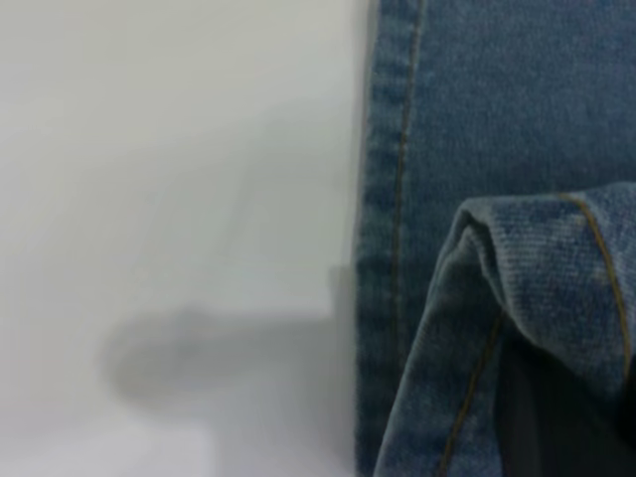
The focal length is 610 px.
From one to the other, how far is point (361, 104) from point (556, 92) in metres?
0.062

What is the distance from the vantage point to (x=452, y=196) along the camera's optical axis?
0.598 ft

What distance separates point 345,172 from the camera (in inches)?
7.46

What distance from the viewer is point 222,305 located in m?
0.174

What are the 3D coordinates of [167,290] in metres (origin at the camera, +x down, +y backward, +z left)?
(0.013, -0.175, 0.044)

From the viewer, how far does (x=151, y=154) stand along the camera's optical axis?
18.7cm

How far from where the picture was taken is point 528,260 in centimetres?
10.7

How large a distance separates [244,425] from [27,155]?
0.338 feet

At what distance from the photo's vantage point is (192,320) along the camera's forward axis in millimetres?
173

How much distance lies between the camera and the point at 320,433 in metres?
0.166

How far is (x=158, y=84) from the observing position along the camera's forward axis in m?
0.194

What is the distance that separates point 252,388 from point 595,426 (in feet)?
0.310

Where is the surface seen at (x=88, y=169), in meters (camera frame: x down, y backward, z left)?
(-0.023, -0.184, 0.070)

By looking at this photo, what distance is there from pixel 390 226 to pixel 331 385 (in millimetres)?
50

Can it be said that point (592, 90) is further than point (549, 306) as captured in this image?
Yes

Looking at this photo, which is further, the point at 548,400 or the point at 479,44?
the point at 479,44

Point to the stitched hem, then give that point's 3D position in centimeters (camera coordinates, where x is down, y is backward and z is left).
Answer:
(542, 289), at (0.8, -10.5, -3.8)
